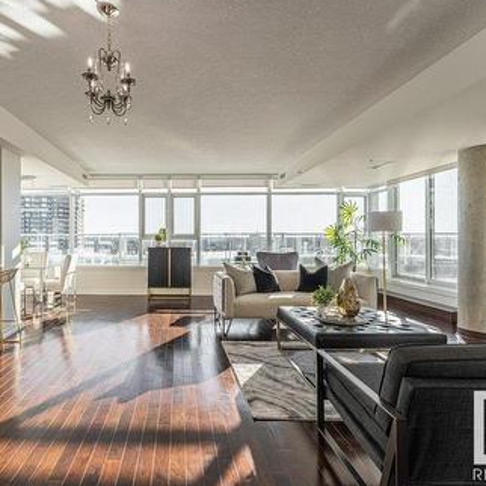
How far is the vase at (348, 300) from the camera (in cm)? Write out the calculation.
Edge pixels: (348, 277), (348, 318)
Physical span ≈ 37.5 cm
Span in the image = 318 - 277 = 41 px
Focal length ≈ 430 px
Depth = focal length * physical span / span in the image = 430 * 37.5 / 41 = 393.3 cm
